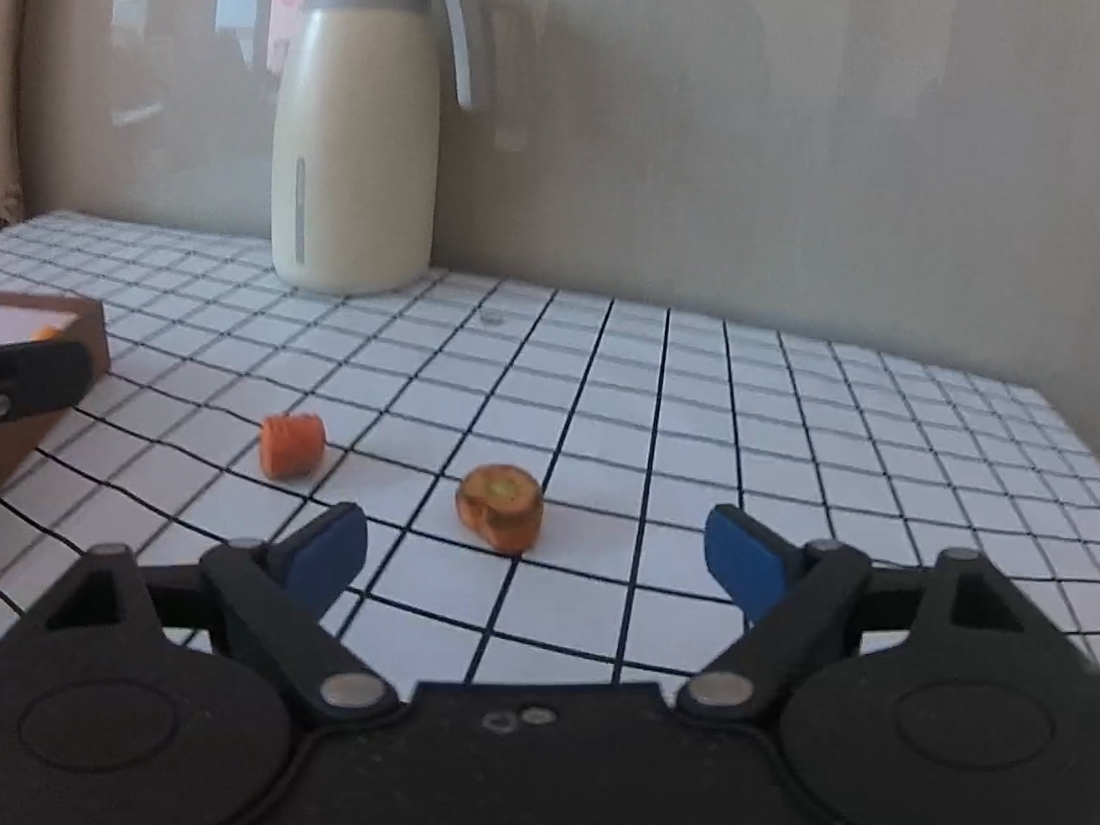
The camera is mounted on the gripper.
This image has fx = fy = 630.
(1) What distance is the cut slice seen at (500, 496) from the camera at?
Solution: around 23.7 cm
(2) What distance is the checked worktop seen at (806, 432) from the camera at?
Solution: around 35.3 cm
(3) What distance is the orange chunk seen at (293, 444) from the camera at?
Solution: around 25.4 cm
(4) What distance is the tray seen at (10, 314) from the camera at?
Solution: around 29.3 cm
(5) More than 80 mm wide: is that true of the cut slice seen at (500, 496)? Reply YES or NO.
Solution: NO
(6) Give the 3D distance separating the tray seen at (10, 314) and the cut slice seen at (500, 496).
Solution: around 33.8 cm
